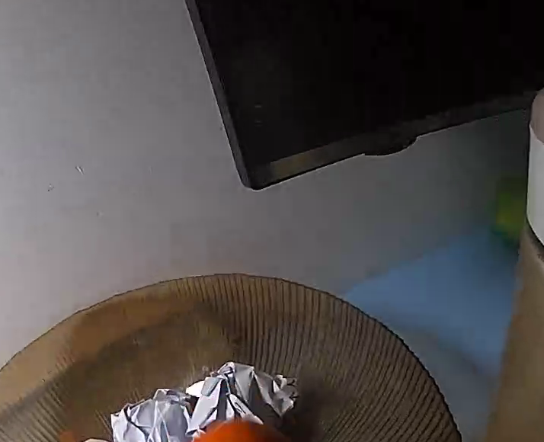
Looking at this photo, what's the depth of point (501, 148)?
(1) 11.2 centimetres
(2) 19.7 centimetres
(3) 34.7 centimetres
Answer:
3
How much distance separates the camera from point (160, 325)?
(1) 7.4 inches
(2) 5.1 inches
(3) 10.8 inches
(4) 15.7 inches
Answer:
3
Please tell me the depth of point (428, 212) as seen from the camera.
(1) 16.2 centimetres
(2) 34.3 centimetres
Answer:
2
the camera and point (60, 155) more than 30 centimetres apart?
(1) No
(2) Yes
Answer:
1
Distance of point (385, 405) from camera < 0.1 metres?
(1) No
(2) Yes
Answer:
1
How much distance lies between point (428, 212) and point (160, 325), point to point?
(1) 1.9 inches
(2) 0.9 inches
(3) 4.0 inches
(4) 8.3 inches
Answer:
4
